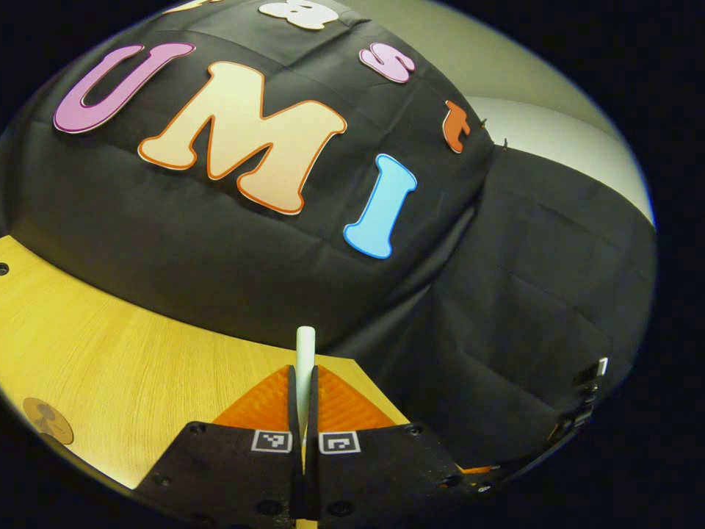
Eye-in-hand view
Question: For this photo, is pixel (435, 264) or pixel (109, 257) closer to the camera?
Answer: Pixel (109, 257).

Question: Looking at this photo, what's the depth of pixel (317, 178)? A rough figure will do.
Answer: Approximately 0.46 m.

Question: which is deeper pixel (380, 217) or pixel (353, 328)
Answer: The more distant is pixel (353, 328).

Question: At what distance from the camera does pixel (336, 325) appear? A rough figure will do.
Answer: Estimated at 0.69 m.

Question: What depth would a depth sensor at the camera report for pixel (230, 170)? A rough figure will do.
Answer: 0.35 m from the camera.

